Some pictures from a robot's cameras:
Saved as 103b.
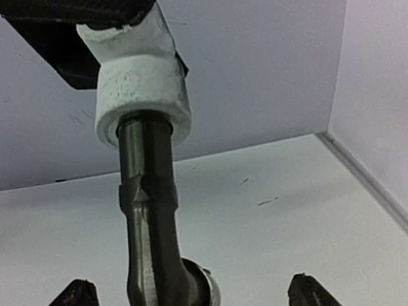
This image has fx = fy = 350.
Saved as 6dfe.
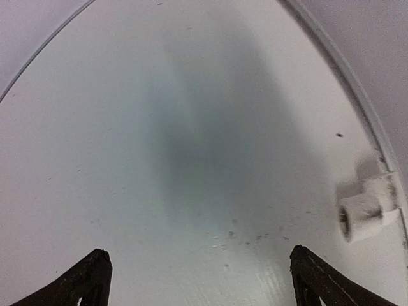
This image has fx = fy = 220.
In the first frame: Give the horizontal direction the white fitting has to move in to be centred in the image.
Right
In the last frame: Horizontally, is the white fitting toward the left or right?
Right
